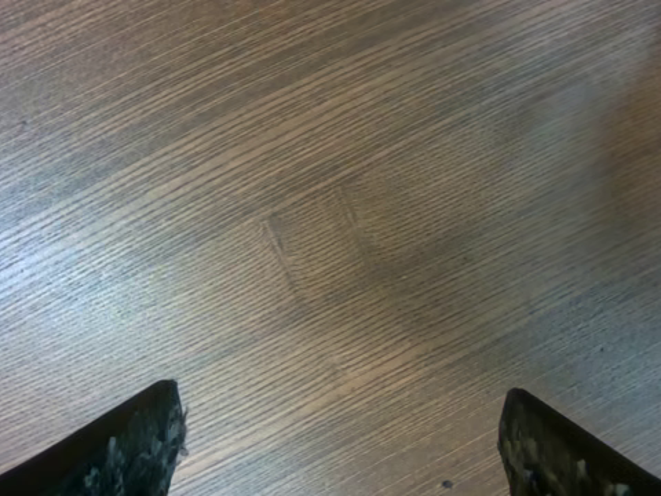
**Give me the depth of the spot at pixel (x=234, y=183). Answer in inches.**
7.8

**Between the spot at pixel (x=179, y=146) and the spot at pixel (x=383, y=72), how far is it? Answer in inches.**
3.8

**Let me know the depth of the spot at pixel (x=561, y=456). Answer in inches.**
2.8

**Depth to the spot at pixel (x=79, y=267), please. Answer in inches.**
7.7

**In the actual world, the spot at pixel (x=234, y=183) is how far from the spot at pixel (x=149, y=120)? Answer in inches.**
1.7

